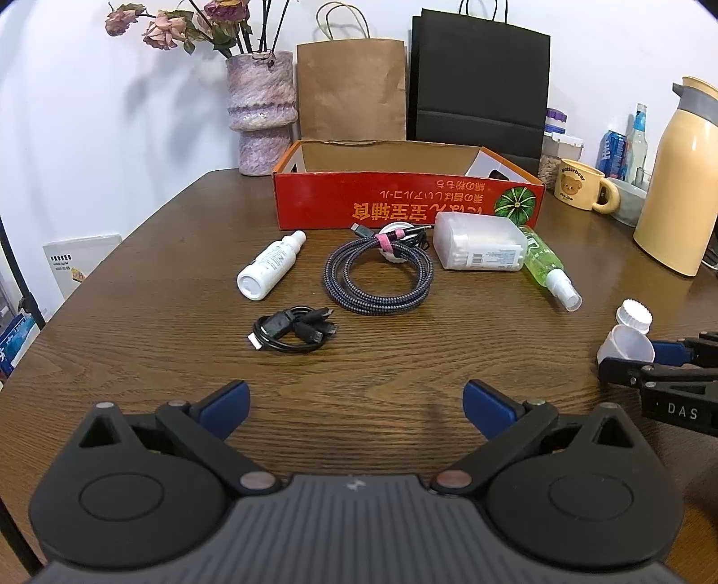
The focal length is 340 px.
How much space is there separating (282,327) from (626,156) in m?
0.876

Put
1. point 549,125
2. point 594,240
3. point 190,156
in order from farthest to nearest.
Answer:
point 190,156
point 549,125
point 594,240

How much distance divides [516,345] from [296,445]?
17.4cm

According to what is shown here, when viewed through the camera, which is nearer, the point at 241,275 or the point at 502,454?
the point at 502,454

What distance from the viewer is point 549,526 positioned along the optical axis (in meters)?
0.041

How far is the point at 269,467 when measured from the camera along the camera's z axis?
15.9cm

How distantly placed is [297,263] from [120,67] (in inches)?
29.73

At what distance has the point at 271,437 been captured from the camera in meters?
0.174

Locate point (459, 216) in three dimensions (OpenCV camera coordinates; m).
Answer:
(0.103, -0.084, 0.322)

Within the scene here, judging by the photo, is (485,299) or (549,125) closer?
(485,299)

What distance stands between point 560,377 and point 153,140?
0.887 metres

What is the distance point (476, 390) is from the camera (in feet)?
0.414

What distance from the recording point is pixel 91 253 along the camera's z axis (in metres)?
0.797

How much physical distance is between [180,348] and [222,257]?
14.0cm

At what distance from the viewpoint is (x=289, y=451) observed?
0.168 m

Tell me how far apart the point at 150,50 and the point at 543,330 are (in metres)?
0.907

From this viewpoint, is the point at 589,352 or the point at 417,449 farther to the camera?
the point at 589,352

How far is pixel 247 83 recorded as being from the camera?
1.549 feet

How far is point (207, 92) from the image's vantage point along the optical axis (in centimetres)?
58.0

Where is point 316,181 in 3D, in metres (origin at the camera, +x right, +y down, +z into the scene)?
(-0.045, -0.129, 0.348)

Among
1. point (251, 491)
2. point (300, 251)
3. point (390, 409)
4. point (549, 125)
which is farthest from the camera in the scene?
point (549, 125)

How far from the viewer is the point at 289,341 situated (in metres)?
0.236

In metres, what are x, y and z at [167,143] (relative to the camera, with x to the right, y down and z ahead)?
(-0.453, -0.373, 0.640)
